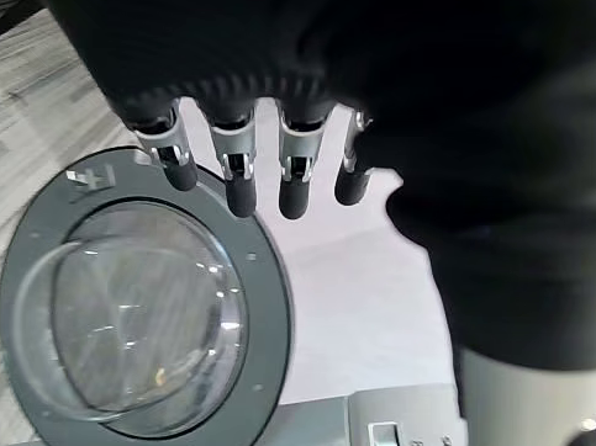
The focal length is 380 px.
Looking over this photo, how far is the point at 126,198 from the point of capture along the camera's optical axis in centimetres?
44.0

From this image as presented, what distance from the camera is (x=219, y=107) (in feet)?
0.30

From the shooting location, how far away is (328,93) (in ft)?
0.25

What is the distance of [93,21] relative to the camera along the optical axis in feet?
0.22

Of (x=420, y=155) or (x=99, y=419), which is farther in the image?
(x=99, y=419)

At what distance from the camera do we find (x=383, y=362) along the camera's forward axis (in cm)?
100.6

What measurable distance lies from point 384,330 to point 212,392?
2.489 feet

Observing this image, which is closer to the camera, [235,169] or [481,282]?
[481,282]

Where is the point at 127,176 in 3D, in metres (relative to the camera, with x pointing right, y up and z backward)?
(-0.197, 0.052, -0.441)

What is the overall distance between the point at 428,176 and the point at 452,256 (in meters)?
0.01

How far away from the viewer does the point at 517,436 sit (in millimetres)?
83

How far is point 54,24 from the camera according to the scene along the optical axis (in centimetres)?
104.5

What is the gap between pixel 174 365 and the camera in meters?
0.42

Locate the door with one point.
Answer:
(143, 320)

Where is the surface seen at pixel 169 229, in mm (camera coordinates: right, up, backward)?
(-147, -9, -431)

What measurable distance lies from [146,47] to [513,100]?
6.0 cm
